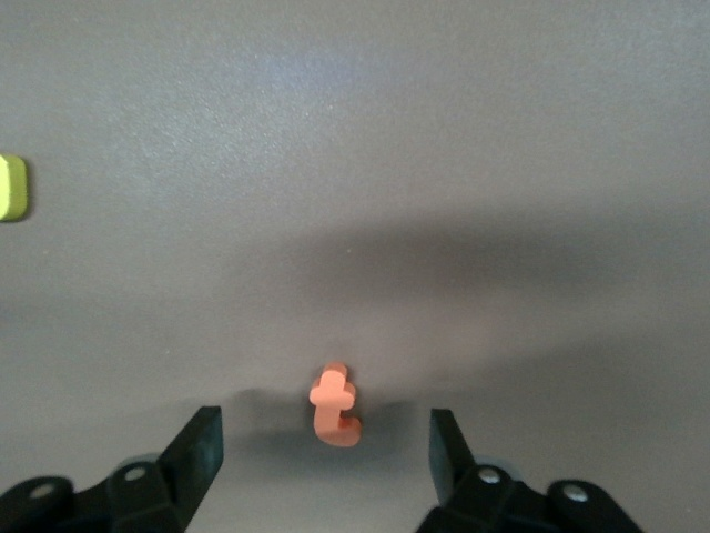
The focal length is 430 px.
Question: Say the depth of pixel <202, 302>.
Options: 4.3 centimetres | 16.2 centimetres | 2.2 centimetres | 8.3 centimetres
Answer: 16.2 centimetres

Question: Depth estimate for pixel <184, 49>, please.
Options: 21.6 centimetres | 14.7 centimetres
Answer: 14.7 centimetres

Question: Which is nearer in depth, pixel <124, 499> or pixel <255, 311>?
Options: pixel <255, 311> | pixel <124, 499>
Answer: pixel <124, 499>

